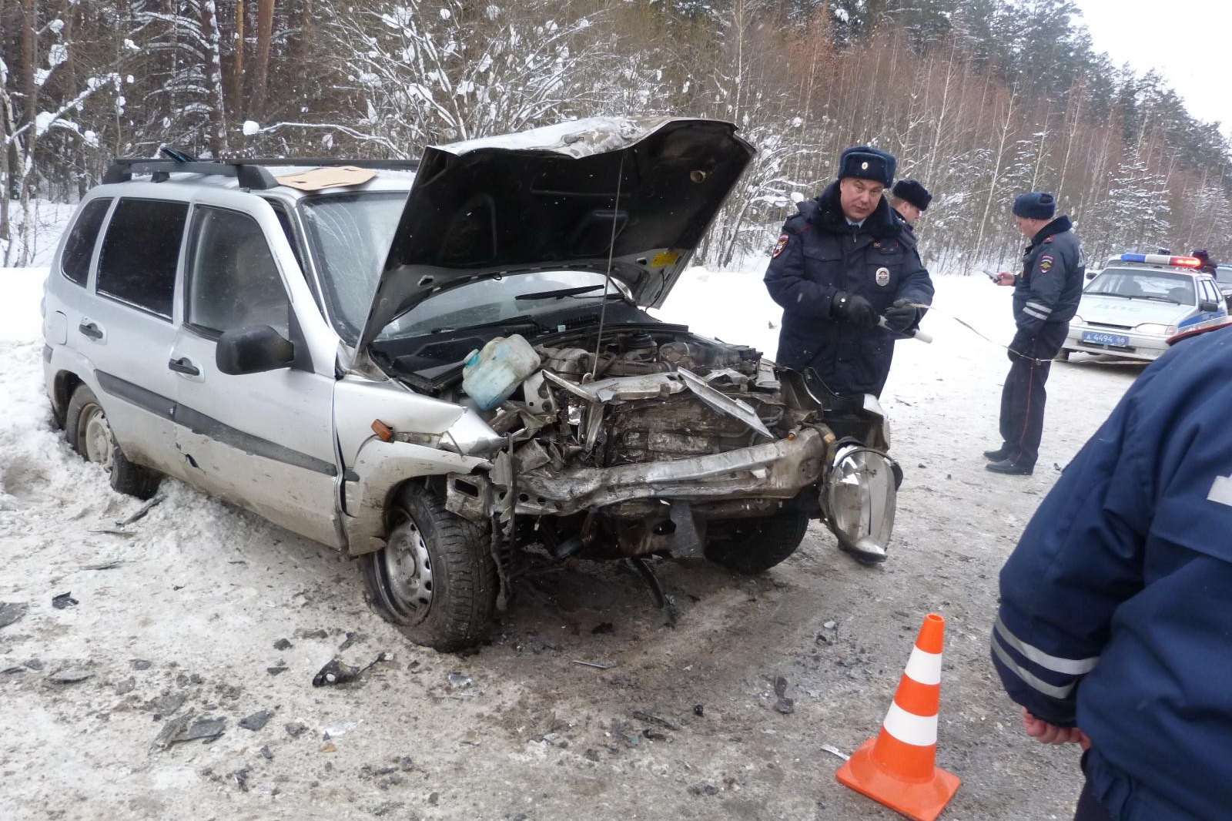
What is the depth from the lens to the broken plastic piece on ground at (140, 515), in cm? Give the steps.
Edges: (113, 534), (164, 496)
Actual size across the line of sight ≈ 33.4 cm
Size in pixels = √((164 − 113)² + (534 − 496)²) = 64 px
Focal length ≈ 860 px
Depth = focal length × actual size / size in pixels = 860 × 33.4 / 64 = 448.8 cm
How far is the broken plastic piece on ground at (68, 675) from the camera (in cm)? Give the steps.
Edges: (47, 679), (94, 672)
Actual size across the line of sight ≈ 17.1 cm
Size in pixels = √((94 − 47)² + (679 − 672)²) = 48 px
Depth = focal length × actual size / size in pixels = 860 × 17.1 / 48 = 306.4 cm
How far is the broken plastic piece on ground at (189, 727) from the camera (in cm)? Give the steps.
Edges: (156, 737), (226, 724)
Actual size across the line of sight ≈ 23.7 cm
Size in pixels = √((226 − 156)² + (737 − 724)²) = 71 px
Depth = focal length × actual size / size in pixels = 860 × 23.7 / 71 = 287.1 cm
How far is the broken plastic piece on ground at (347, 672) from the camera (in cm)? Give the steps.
Edges: (312, 684), (387, 655)
Actual size across the line of sight ≈ 30.0 cm
Size in pixels = √((387 − 312)² + (684 − 655)²) = 80 px
Depth = focal length × actual size / size in pixels = 860 × 30.0 / 80 = 322.5 cm
